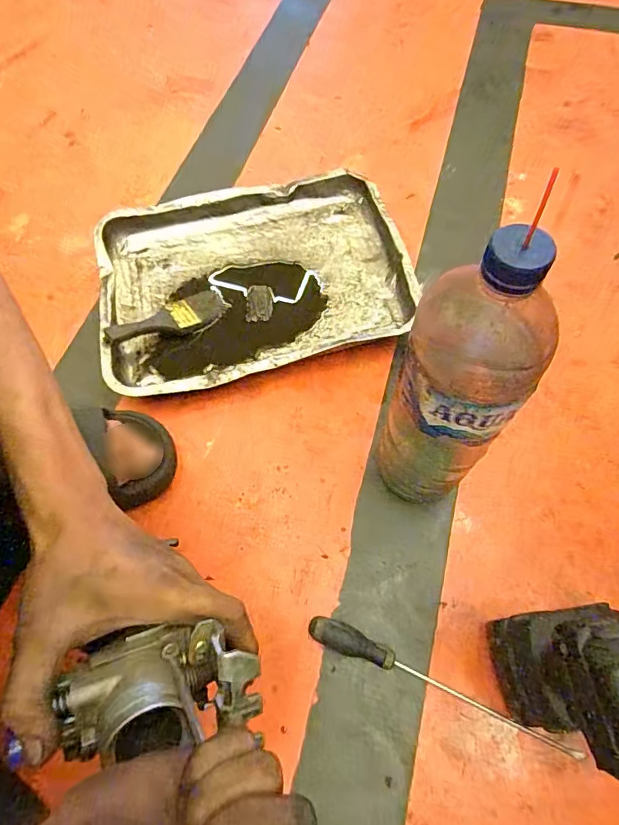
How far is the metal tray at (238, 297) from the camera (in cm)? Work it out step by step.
Opposite edges: (98, 318), (407, 252)
True size across the view ≈ 41.2 cm
Size in the image = √((407 - 98)² + (318 - 252)²) = 316 px
Focal length ≈ 470 px
Depth = focal length · true size / size in the image = 470 · 41.2 / 316 = 61.3 cm
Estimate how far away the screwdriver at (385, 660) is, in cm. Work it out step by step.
Opposite edges: (310, 622), (583, 759)
True size across the view ≈ 26.7 cm
Size in the image = √((583 - 310)² + (759 - 622)²) = 305 px
Depth = focal length · true size / size in the image = 470 · 26.7 / 305 = 41.1 cm
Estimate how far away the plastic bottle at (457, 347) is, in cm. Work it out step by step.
Opposite edges: (515, 223), (428, 503)
True size across the view ≈ 22.7 cm
Size in the image = √((515 - 428)² + (503 - 223)²) = 293 px
Depth = focal length · true size / size in the image = 470 · 22.7 / 293 = 36.4 cm
